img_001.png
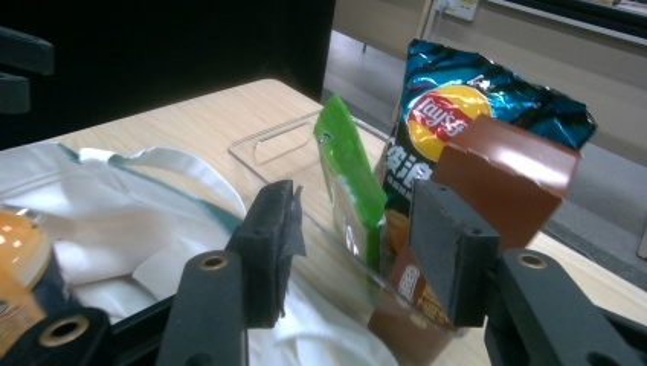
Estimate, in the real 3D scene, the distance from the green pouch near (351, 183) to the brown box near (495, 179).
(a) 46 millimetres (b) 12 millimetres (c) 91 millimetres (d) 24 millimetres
(c)
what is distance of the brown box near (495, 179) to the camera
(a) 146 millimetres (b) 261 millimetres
(a)
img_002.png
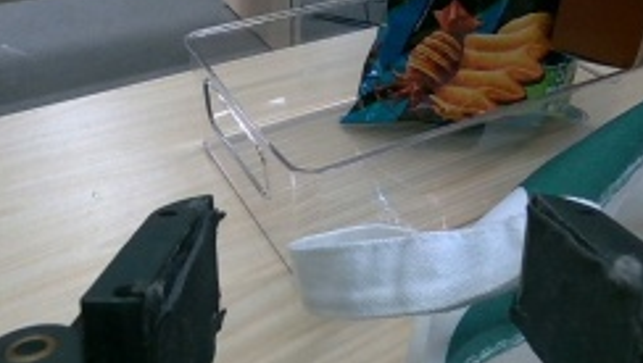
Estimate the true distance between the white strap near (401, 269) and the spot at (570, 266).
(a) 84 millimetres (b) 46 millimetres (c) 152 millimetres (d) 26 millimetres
(a)
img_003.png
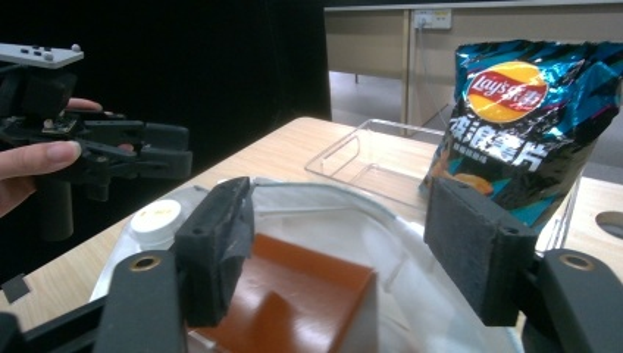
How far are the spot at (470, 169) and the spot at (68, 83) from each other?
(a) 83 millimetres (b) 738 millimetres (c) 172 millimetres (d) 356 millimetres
(d)
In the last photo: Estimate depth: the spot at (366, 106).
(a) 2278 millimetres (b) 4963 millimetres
(a)
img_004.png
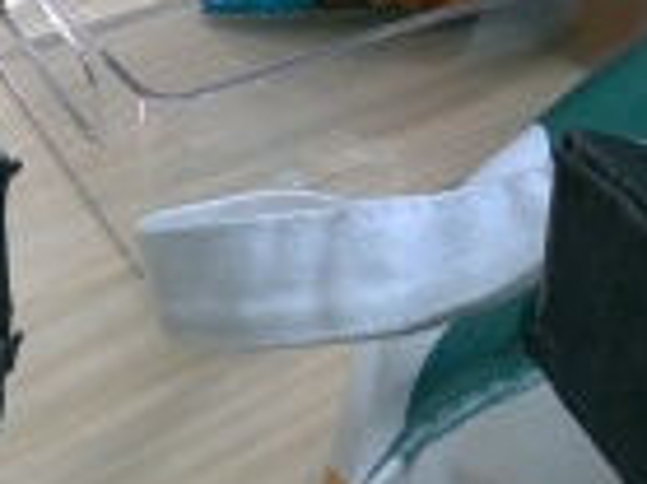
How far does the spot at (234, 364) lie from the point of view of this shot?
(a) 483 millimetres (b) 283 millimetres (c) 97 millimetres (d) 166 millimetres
(b)
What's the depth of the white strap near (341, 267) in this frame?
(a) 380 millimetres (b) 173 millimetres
(b)
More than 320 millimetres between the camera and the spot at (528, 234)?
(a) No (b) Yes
(a)
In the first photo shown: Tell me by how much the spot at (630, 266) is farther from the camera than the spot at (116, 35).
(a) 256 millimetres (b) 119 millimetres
(a)
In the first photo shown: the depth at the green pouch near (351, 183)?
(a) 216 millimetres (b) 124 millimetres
(a)
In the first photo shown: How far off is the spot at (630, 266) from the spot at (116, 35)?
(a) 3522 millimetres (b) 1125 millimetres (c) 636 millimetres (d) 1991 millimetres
(d)
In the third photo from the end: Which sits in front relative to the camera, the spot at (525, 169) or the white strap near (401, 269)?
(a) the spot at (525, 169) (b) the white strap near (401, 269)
(b)
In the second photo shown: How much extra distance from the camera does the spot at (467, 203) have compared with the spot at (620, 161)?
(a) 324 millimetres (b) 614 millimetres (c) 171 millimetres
(c)
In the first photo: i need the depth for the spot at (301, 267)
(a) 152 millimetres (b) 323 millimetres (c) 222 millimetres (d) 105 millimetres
(b)
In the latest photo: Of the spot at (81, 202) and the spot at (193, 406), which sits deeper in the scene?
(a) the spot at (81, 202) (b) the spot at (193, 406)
(a)
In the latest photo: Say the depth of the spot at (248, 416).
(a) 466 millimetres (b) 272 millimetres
(b)
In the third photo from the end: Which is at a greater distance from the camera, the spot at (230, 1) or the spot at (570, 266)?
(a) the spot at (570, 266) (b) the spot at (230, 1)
(b)
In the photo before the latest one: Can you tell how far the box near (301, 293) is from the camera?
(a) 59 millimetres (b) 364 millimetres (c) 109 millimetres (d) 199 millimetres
(c)
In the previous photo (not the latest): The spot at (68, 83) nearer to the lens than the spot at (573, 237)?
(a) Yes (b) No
(a)
